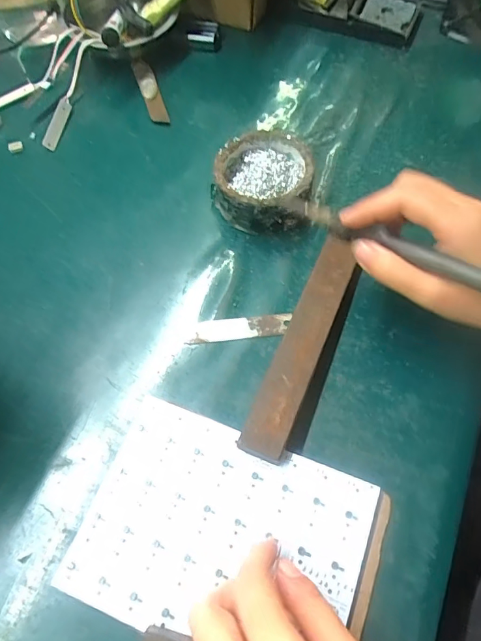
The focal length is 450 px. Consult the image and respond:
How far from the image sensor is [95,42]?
0.453m

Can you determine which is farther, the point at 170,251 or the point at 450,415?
the point at 170,251

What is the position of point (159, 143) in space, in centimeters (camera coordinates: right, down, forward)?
(-8.0, -17.5, 44.2)

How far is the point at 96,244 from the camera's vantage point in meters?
0.390

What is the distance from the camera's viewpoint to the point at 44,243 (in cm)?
39.1

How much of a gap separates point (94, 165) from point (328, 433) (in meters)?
0.330

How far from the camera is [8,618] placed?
0.271 metres

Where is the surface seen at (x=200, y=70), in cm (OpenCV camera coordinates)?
(-4.4, -27.3, 48.6)

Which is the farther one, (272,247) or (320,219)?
(272,247)

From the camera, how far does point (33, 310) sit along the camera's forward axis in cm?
36.3

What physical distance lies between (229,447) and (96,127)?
0.352 metres

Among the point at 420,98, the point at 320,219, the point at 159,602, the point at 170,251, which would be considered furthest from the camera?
the point at 420,98

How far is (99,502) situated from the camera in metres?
0.290

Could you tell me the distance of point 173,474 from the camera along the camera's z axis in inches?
11.66

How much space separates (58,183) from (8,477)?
0.264 m

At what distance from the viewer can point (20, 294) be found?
36.9 cm

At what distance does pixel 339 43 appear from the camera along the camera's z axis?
50.4 centimetres

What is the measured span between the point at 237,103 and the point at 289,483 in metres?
0.383

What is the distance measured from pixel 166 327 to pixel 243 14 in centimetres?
38.0

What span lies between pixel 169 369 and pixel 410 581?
0.695 feet

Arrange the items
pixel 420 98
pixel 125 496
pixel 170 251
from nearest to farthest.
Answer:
pixel 125 496, pixel 170 251, pixel 420 98

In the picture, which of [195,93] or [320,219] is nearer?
[320,219]

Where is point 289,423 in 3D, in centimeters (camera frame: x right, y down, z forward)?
(3.2, 6.8, 29.5)
